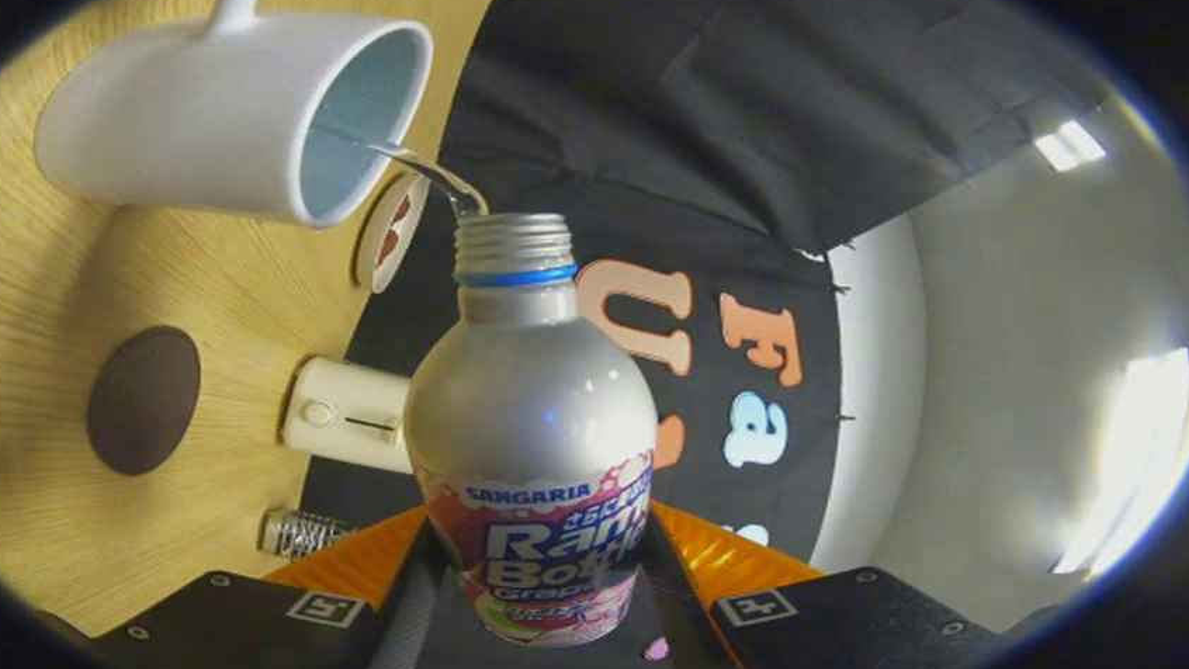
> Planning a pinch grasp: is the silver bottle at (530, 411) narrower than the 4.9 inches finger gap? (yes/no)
Yes.
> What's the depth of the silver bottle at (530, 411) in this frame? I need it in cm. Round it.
Approximately 9 centimeters.
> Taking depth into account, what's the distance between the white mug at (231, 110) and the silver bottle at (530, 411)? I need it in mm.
Approximately 94 millimeters.
